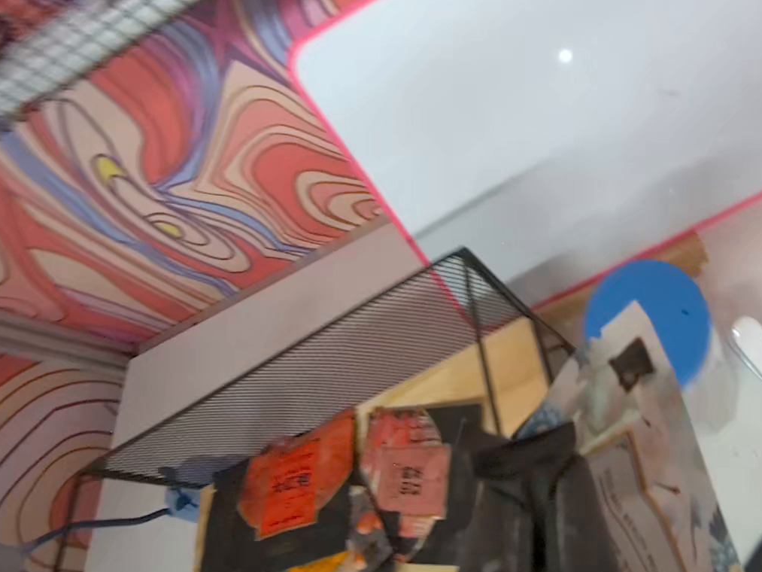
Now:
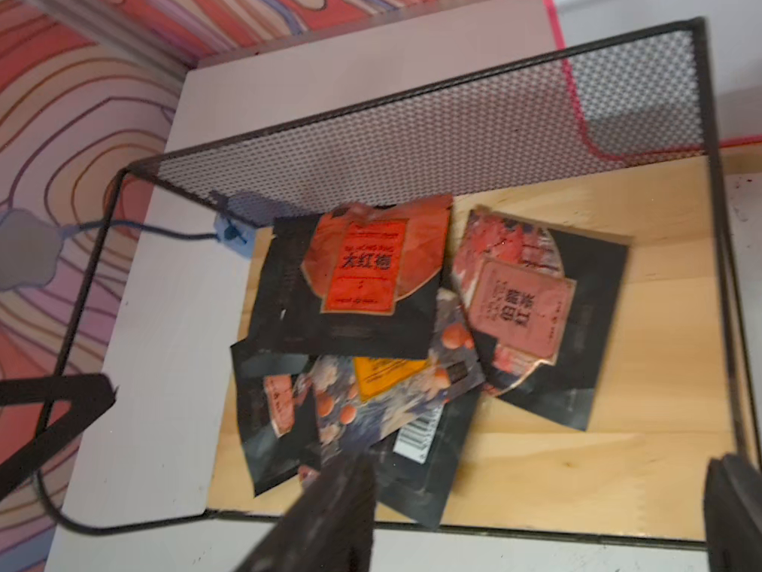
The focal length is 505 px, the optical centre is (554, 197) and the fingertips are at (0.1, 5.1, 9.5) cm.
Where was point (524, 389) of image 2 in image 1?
[427, 547]
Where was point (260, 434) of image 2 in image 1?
out of view
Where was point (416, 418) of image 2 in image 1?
out of view
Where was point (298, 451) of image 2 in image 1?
out of view
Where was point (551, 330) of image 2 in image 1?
[438, 490]
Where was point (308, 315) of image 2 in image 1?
[247, 546]
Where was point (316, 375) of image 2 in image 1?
out of view
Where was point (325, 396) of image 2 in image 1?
out of view
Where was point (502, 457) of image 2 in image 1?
out of view
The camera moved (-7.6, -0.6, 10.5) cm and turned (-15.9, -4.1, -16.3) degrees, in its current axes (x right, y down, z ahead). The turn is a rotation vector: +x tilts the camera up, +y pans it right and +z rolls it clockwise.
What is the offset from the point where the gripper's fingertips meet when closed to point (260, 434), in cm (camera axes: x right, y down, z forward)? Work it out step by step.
Match in image 1: out of view, so can't triangulate
Estimated depth ≈ 26.9 cm
Right of the camera ≈ -15.7 cm
Down from the camera ≈ 11.8 cm
Offset = (right, down, depth) − fingertips = (-15.7, 11.8, 26.9) − (0.1, 5.1, 9.5) = (-15.8, 6.7, 17.4) cm
Between the fingers? no
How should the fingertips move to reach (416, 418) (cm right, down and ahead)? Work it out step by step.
Match in image 1: out of view, so can't triangulate
Estimated depth ≈ 23.5 cm
Right of the camera ≈ -6.4 cm
Down from the camera ≈ 9.6 cm
Offset = (right, down, depth) − fingertips = (-6.4, 9.6, 23.5) − (0.1, 5.1, 9.5) = (-6.5, 4.5, 14.0) cm
Between the fingers? no
